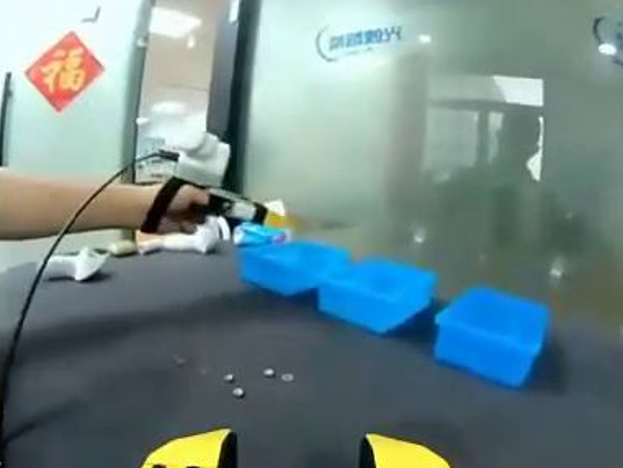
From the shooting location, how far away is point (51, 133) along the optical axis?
132.4 centimetres

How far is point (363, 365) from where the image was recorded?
0.33m

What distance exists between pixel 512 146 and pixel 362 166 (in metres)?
0.33

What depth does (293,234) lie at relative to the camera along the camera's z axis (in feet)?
2.99

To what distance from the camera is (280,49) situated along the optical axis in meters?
0.89

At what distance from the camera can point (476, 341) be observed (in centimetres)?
31.6

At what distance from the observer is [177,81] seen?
4.662 ft

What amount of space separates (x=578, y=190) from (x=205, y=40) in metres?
1.42

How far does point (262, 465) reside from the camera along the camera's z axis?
18.8 centimetres

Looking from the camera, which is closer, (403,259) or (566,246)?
(566,246)

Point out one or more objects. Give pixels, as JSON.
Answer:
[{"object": "cable", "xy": [28, 298]}]

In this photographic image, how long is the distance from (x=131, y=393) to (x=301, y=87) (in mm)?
813

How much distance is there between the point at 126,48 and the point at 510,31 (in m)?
1.81

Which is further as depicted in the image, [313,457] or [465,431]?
[465,431]

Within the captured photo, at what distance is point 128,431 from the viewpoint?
197 millimetres

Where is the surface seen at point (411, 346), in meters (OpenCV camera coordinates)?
(0.119, 0.130, 0.382)

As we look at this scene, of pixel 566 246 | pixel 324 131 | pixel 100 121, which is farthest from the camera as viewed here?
pixel 100 121

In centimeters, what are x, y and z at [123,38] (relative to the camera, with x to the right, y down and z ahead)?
(-99.6, -110.1, 146.5)
